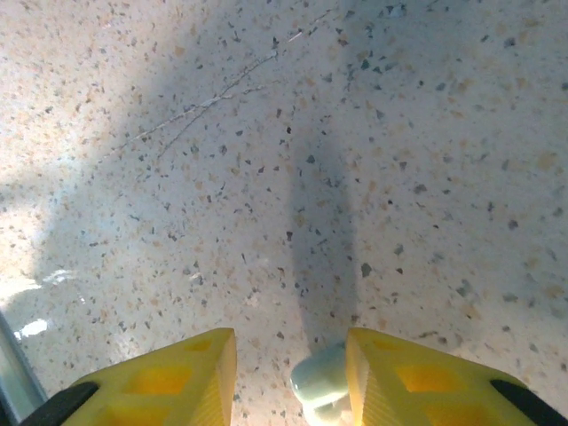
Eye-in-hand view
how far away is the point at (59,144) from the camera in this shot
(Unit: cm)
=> about 18.1cm
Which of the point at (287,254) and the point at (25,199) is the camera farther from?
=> the point at (25,199)
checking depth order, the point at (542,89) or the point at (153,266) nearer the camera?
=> the point at (542,89)
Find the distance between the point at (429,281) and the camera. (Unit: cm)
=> about 9.8cm
